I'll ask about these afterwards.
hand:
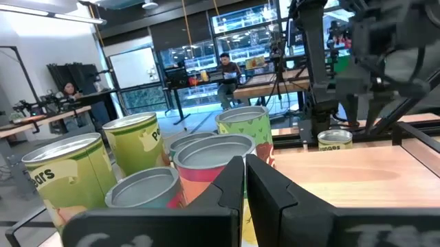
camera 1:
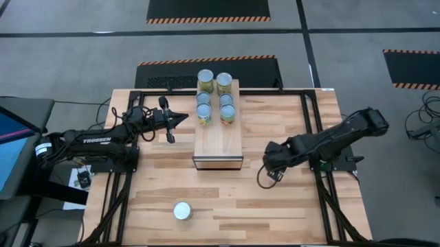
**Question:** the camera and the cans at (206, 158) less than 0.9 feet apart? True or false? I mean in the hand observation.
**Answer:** True.

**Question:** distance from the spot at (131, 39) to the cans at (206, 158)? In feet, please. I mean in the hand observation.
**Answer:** 16.7 feet.

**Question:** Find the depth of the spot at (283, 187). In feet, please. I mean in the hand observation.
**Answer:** 0.2 feet.

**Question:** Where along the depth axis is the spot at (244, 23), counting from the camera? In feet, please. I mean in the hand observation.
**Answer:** 13.9 feet.

